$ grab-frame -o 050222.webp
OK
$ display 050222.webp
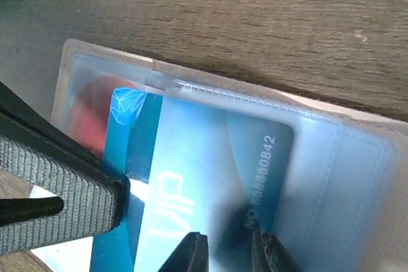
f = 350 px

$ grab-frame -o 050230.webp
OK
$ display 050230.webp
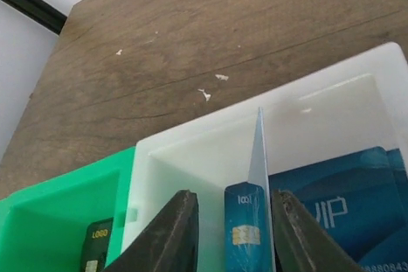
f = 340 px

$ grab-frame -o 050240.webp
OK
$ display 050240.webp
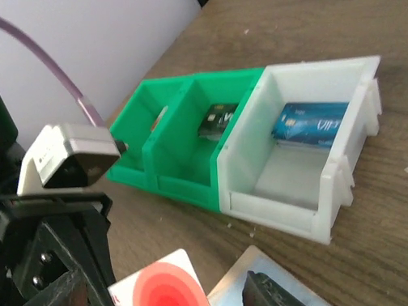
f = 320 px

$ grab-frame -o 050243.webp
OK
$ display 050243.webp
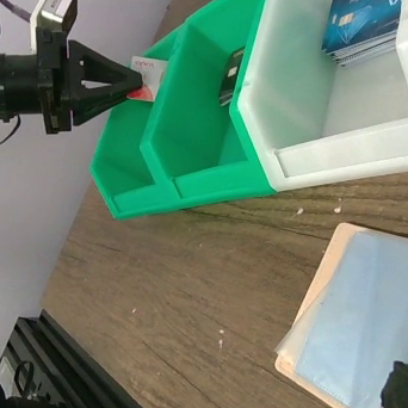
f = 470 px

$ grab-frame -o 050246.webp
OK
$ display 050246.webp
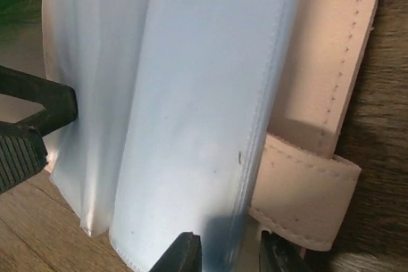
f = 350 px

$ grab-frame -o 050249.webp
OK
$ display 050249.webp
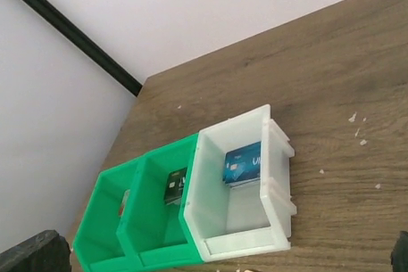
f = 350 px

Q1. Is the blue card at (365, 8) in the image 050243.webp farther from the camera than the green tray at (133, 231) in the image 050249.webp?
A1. no

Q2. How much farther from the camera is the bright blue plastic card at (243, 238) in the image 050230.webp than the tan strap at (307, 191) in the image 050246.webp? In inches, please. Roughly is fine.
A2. 3 inches

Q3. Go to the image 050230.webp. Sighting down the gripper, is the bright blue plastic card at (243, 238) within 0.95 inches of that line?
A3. no

